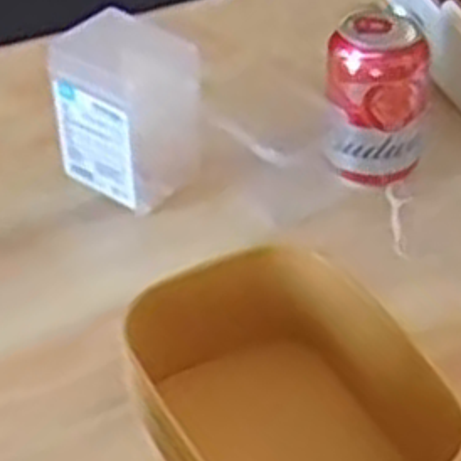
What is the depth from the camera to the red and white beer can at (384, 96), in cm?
75.4
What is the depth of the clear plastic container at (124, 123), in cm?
74.7
